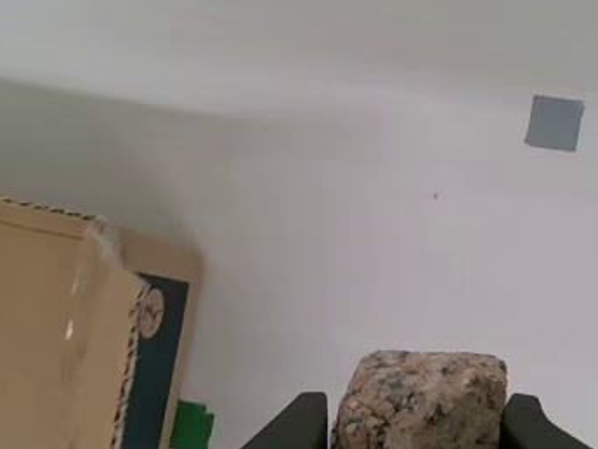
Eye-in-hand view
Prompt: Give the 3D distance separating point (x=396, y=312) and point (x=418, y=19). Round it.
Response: Approximately 15 cm.

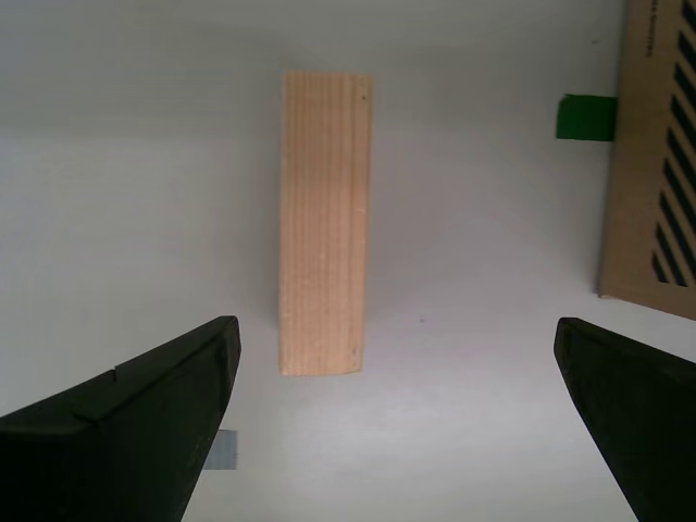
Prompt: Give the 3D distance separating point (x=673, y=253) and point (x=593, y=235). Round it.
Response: Approximately 5 cm.

